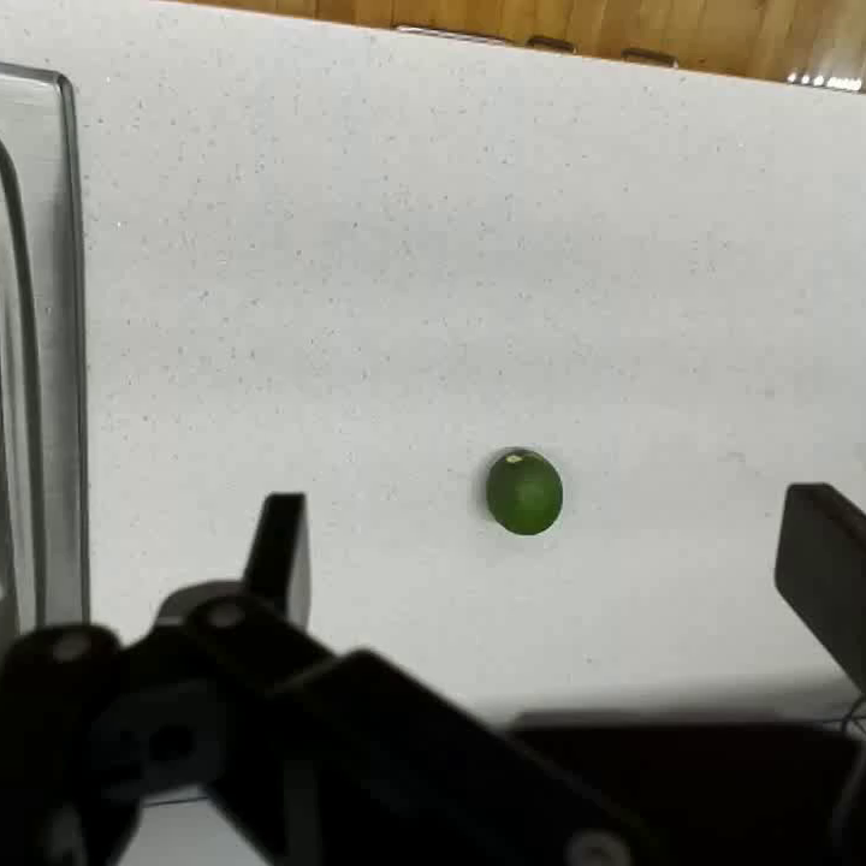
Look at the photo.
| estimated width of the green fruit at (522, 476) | 6 cm. |
